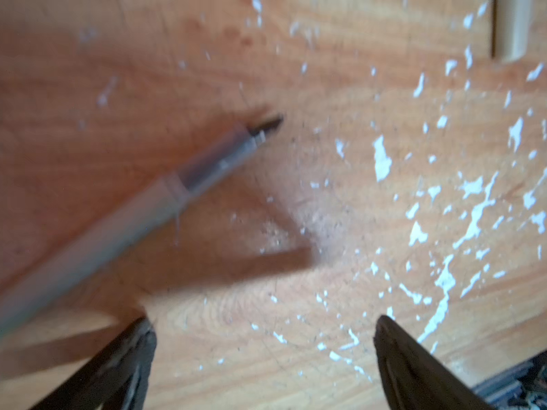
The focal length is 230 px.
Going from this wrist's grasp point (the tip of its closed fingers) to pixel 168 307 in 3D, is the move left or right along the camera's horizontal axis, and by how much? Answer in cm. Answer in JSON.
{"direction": "left", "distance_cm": 3.8}

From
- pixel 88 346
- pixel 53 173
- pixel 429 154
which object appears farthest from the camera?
pixel 429 154

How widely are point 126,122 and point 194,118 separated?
21 mm

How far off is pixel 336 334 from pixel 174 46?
0.512 ft

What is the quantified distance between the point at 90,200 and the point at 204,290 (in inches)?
2.13

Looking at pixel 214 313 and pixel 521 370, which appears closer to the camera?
pixel 214 313

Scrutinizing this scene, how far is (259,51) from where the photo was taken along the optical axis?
0.076m

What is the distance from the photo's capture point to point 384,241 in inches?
5.17

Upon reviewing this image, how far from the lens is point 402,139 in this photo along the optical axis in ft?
0.366

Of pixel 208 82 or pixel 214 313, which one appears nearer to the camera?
pixel 208 82

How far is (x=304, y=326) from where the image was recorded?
131mm

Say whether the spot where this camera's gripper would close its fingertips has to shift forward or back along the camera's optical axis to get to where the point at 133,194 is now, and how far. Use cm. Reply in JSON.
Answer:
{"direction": "back", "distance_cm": 2.0}

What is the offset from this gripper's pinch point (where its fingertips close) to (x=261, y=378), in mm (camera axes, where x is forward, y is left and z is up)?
(37, 1, -43)

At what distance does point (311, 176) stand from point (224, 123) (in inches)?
1.66

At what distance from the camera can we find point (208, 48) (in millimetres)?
70

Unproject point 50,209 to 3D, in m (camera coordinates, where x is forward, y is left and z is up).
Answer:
(0.068, 0.071, -0.001)

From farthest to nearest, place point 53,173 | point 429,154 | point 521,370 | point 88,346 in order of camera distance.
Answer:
point 521,370
point 429,154
point 88,346
point 53,173

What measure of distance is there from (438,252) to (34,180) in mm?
199

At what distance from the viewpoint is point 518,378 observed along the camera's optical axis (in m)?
0.314

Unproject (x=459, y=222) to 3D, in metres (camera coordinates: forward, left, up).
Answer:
(0.151, -0.115, -0.010)

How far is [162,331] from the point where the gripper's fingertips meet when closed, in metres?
0.042

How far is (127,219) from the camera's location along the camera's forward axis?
0.077m

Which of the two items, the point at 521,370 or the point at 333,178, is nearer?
the point at 333,178

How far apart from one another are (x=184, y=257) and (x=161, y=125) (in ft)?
0.154

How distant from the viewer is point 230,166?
0.279ft

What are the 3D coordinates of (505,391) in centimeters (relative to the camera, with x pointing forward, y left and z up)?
(30.9, -28.4, -21.5)

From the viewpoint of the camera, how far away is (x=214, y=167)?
3.26 inches
